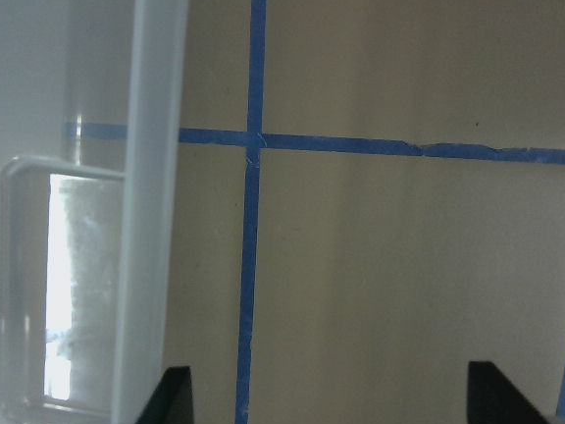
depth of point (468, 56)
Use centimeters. 29.7cm
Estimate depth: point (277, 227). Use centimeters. 32.4cm
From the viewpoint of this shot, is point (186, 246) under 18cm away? nope
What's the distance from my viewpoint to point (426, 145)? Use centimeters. 30.8cm
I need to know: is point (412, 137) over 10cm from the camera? yep
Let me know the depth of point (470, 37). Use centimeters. 29.5cm
